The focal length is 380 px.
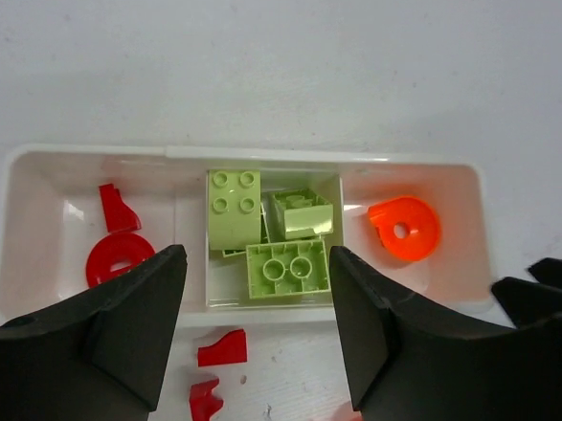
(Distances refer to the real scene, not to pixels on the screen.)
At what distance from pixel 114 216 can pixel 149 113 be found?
0.279ft

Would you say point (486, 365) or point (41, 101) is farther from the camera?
point (41, 101)

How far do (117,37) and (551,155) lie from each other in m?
0.379

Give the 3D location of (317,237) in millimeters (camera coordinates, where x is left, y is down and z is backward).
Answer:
(-23, 17, -239)

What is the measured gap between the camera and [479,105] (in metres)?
0.329

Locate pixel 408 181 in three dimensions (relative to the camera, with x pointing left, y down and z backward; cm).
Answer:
(-8.9, -2.0, -26.2)

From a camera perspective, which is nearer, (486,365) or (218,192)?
(486,365)

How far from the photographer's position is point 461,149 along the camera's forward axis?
12.50 inches

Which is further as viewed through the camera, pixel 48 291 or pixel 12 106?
pixel 12 106

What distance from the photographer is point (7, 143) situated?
25.6 centimetres

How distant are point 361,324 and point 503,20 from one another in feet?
1.235

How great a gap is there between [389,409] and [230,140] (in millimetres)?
234

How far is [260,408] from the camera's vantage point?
0.251 meters

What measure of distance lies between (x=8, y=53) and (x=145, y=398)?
284 mm

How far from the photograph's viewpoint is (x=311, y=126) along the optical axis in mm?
298

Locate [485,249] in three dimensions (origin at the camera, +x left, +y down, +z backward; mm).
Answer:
(-128, 24, -234)

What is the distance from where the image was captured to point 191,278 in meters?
0.256

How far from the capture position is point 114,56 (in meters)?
0.281

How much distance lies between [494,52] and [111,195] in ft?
1.152

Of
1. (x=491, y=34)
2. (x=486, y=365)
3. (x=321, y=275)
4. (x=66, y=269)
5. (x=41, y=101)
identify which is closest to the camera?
(x=486, y=365)

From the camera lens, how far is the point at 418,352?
2.49 inches

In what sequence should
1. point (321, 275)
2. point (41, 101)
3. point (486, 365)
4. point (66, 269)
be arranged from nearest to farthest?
point (486, 365) < point (321, 275) < point (66, 269) < point (41, 101)

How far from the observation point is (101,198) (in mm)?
243
